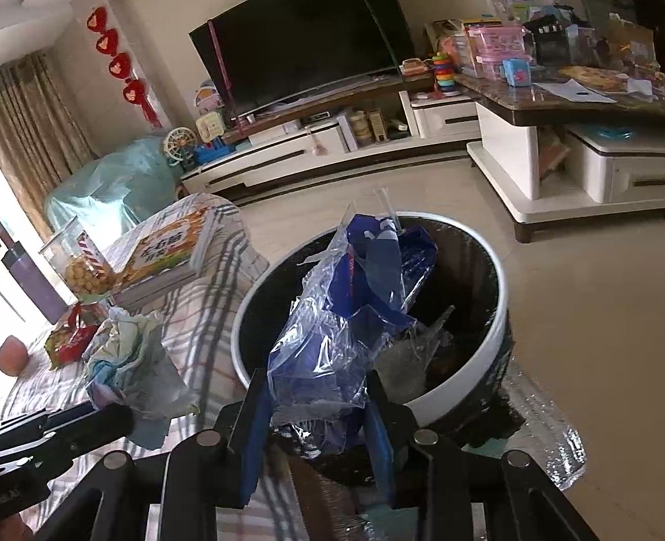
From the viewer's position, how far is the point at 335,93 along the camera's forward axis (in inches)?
61.10

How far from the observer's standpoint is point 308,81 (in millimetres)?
1574

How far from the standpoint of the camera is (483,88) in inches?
32.71

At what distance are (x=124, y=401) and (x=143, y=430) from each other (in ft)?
0.073

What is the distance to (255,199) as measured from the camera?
6.232 ft

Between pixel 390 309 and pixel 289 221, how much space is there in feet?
4.866

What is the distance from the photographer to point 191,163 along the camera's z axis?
1.912 meters

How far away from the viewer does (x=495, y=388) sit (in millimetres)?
161

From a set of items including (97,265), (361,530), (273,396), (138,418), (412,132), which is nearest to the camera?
(273,396)

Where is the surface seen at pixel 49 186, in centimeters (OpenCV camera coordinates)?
(-218.2, -72.1, 169.1)

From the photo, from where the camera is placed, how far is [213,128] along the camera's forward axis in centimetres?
181.3

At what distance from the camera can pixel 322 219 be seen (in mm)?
1452

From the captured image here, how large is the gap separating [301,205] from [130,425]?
1566 millimetres

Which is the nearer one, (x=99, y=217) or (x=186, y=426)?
(x=186, y=426)

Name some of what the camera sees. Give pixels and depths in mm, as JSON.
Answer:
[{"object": "bin", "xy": [486, 369], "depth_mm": 151}]

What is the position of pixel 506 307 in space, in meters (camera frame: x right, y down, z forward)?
(0.100, 0.019, 0.162)

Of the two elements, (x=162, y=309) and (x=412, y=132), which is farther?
(x=412, y=132)

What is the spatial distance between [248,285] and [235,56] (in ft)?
5.731
